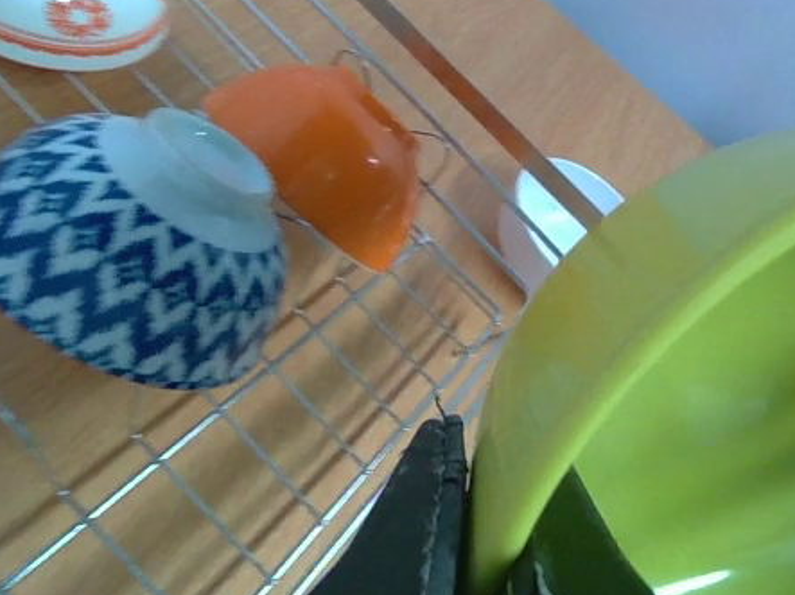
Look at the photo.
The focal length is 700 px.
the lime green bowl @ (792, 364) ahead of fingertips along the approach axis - 3.2 centimetres.
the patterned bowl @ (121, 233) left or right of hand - Left.
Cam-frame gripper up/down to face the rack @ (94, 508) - Down.
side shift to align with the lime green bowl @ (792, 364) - Right by 5.5 centimetres.
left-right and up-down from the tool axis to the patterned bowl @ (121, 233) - Left by 10.9 centimetres, down by 2.5 centimetres.
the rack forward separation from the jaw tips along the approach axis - 11.5 centimetres.
